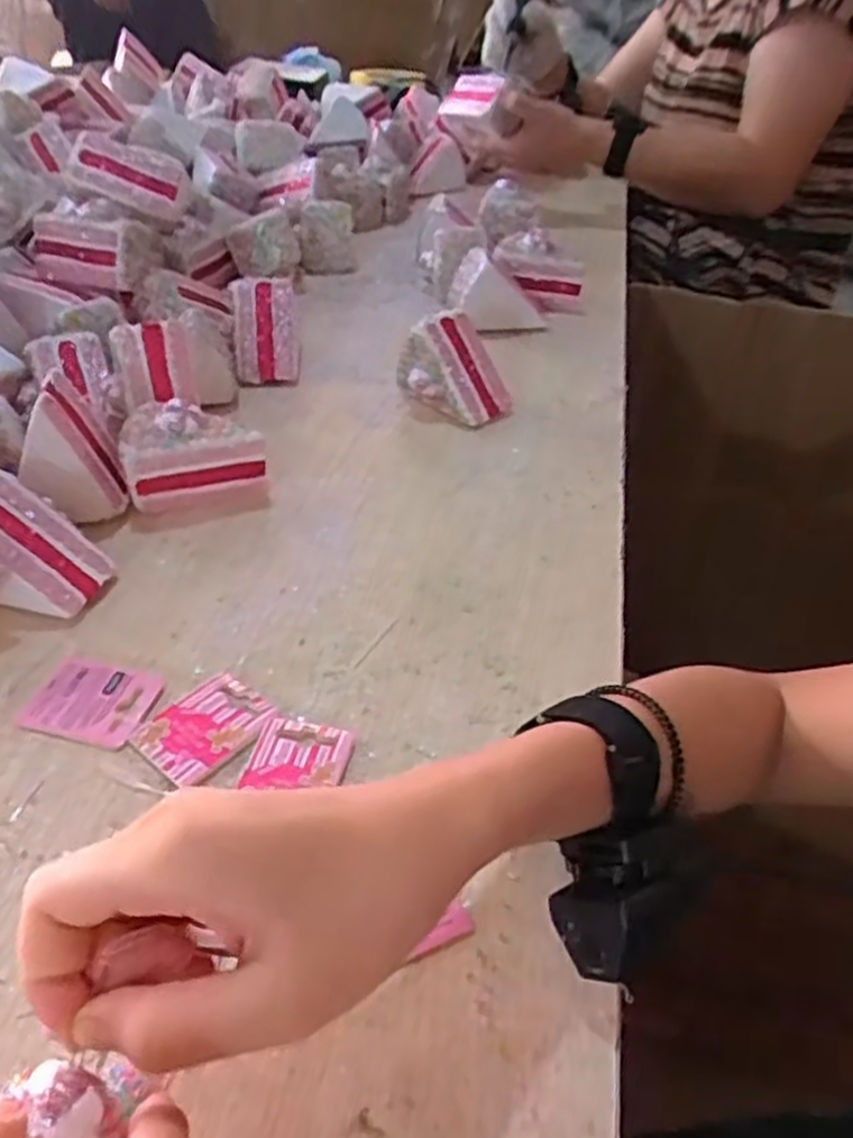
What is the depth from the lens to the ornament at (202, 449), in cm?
52.8
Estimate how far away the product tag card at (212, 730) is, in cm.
39.0
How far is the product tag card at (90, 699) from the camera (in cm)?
40.4
